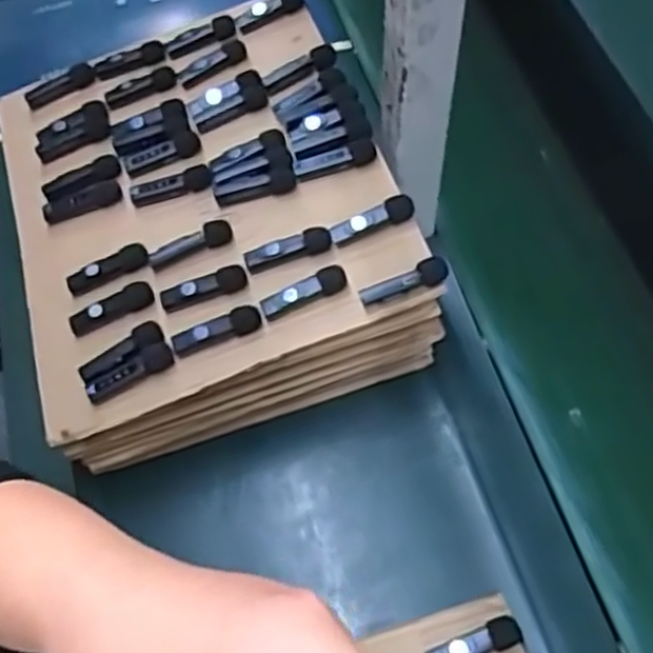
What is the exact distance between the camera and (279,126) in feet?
2.078

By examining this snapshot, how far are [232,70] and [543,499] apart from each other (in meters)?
0.432

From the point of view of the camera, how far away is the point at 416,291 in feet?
1.868

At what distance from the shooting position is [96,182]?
2.110 feet

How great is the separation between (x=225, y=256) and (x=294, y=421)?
164 millimetres

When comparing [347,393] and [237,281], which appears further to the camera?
[347,393]

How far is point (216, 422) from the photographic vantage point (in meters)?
0.641

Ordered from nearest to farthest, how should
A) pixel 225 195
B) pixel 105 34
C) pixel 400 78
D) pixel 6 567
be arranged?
pixel 6 567, pixel 400 78, pixel 225 195, pixel 105 34

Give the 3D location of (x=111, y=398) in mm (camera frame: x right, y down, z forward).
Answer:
(-154, 51, 575)

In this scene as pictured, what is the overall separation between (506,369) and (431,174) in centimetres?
17.8

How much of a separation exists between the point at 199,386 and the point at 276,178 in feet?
0.560

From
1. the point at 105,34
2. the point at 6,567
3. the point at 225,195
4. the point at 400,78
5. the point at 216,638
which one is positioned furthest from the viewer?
the point at 105,34

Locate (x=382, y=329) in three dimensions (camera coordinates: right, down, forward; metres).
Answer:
(0.041, 0.001, 0.587)

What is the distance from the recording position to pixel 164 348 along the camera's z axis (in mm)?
572

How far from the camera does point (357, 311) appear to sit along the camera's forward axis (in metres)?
0.571

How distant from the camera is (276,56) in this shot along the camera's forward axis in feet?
2.209

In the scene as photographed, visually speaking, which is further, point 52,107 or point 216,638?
point 52,107

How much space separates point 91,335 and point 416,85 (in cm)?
29.8

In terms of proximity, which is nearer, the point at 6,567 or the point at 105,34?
the point at 6,567

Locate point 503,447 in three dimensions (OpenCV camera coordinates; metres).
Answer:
(0.140, 0.094, 0.652)

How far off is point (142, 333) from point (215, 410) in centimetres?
8.8

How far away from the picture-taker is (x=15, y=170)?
0.663 meters

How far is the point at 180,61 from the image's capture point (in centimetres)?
69.4
